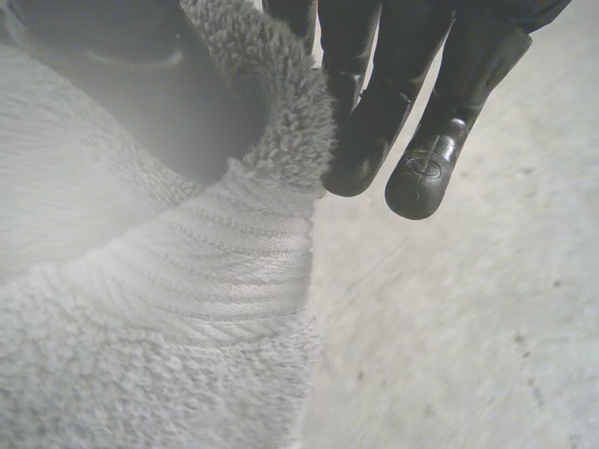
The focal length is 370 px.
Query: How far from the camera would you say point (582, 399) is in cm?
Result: I'd estimate 55.5 cm.
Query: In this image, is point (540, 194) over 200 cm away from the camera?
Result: Nope.
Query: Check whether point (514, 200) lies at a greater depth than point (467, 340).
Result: Yep.
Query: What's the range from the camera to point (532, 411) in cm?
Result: I'd say 53.8 cm.
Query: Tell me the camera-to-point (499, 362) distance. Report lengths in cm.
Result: Point (499, 362) sits about 55.5 cm away.
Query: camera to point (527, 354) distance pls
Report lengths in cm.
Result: Maybe 56.8 cm.
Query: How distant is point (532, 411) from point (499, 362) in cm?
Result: Approximately 7.8 cm.
